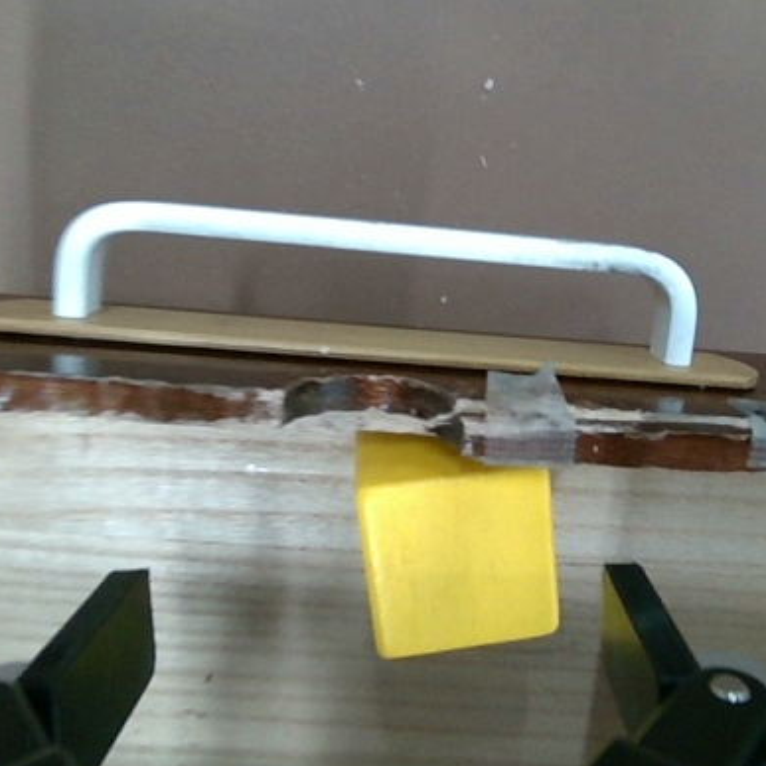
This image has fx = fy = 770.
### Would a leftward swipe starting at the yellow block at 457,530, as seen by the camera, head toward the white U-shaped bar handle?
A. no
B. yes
B. yes

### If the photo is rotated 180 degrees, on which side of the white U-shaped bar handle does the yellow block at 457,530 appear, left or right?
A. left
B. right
A. left

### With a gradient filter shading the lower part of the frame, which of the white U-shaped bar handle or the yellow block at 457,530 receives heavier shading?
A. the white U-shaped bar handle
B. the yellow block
B. the yellow block

